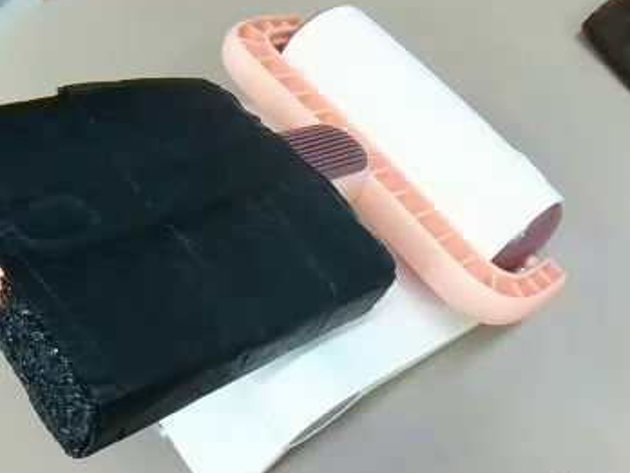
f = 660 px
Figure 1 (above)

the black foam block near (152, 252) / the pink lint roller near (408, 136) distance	10 centimeters.
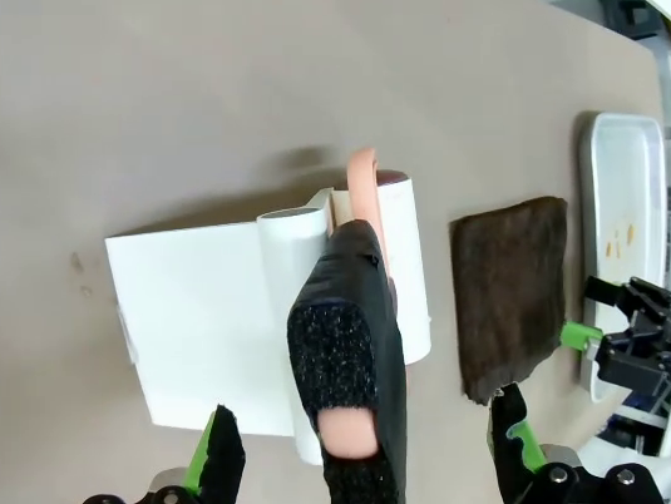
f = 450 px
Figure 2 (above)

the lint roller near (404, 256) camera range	23 centimeters.
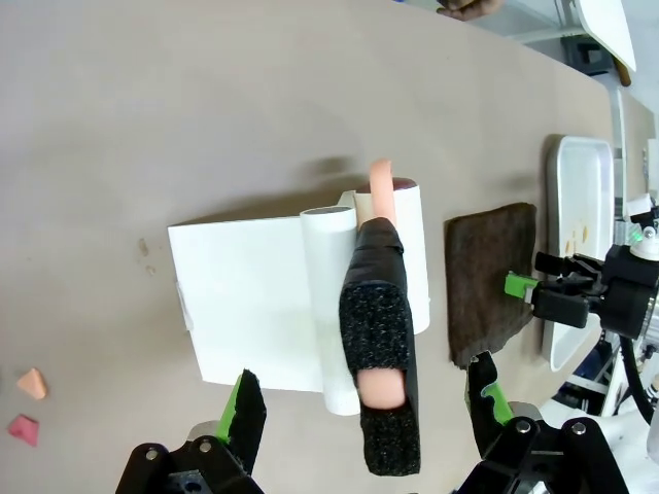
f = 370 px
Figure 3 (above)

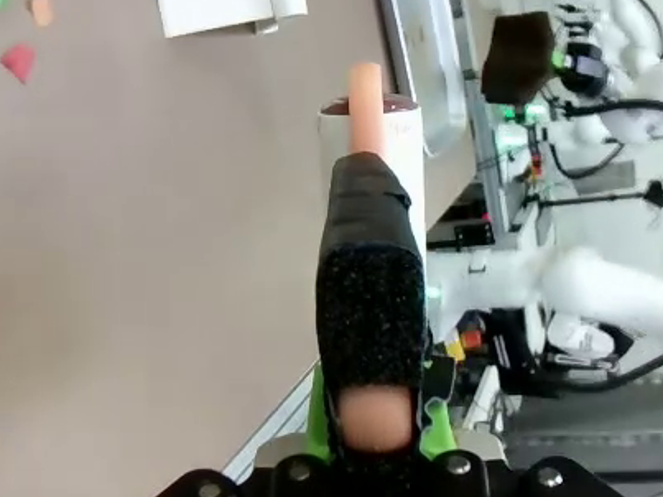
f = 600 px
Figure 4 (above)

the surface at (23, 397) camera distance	31 centimeters.
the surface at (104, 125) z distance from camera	37 centimeters.
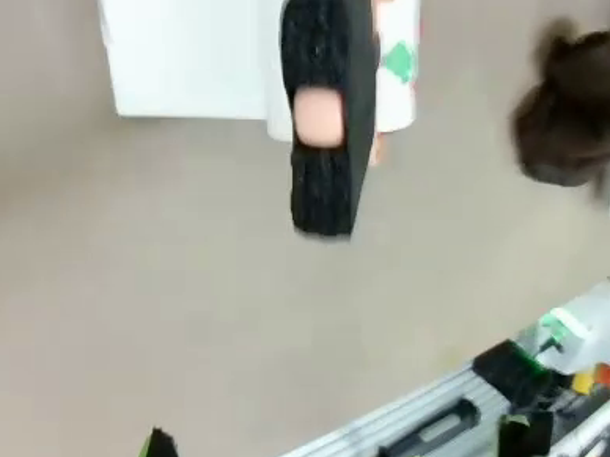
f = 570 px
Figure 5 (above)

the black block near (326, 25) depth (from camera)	12 centimeters.
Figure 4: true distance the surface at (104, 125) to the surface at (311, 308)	30 centimeters.
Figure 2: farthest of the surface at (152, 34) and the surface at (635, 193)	The surface at (635, 193).
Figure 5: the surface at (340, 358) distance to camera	46 centimeters.
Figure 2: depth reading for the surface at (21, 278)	18 centimeters.
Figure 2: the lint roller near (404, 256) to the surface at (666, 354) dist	27 centimeters.
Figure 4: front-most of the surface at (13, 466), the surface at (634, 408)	The surface at (13, 466).
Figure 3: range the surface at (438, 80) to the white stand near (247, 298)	25 centimeters.
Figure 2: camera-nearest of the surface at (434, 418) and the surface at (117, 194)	The surface at (117, 194).
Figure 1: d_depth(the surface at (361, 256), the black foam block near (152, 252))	3 centimeters.
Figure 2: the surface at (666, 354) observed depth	31 centimeters.
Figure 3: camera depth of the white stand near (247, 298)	20 centimeters.
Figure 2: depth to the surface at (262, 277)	18 centimeters.
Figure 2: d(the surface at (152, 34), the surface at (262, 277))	14 centimeters.
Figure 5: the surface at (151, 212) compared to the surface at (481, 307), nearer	The surface at (151, 212).
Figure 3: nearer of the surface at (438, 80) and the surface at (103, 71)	The surface at (103, 71).
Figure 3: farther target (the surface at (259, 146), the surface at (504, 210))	The surface at (504, 210).
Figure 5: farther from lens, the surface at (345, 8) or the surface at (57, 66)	The surface at (57, 66).
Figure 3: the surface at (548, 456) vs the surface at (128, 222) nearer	The surface at (548, 456).
